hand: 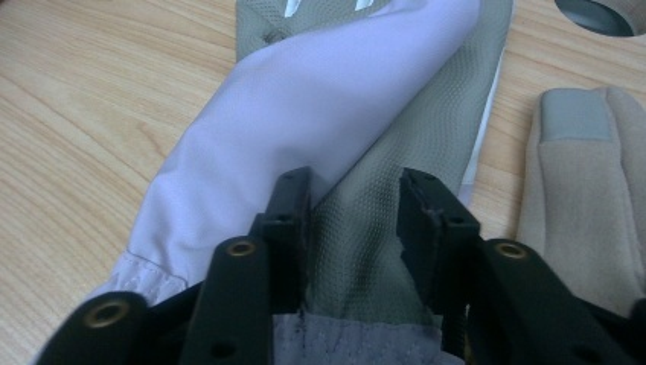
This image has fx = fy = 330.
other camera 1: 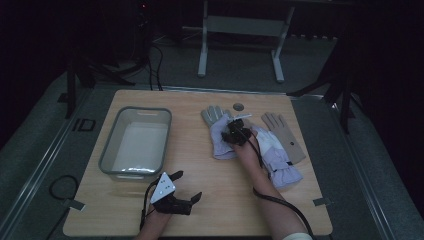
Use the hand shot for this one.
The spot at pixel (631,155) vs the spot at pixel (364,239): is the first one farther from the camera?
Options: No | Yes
Yes
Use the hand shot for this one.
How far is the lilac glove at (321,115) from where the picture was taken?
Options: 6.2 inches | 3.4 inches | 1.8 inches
3.4 inches
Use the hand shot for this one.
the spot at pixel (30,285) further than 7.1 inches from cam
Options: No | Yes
No
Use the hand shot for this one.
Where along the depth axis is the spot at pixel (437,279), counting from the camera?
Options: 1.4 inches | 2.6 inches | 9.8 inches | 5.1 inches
2.6 inches
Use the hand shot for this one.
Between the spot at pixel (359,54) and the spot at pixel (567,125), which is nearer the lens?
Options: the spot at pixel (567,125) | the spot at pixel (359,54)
the spot at pixel (359,54)
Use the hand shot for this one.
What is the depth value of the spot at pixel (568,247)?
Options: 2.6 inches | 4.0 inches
4.0 inches
